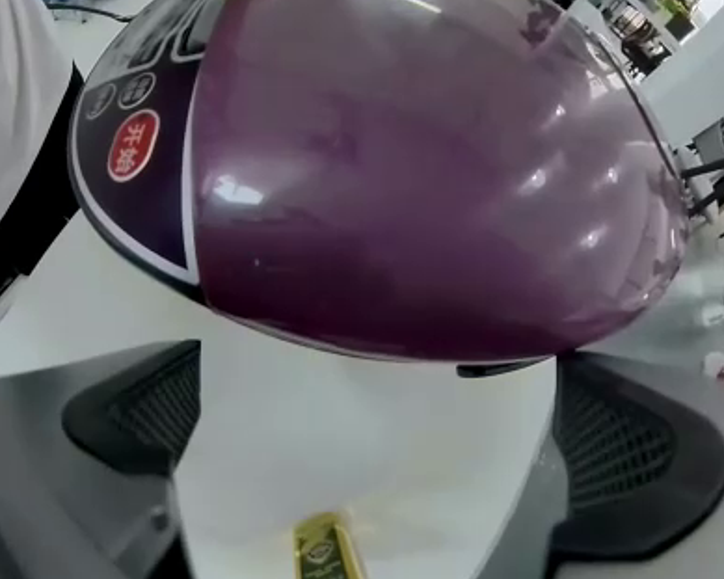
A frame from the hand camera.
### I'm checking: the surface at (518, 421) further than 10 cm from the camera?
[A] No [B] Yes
B

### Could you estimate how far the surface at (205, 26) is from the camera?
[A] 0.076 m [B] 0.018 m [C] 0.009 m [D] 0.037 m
A

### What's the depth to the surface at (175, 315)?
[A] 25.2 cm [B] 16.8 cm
A

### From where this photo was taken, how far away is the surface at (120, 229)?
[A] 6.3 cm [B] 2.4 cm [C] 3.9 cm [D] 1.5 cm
A

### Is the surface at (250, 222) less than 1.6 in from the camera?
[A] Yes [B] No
B

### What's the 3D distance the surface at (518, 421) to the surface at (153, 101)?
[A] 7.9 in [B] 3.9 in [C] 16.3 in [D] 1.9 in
C

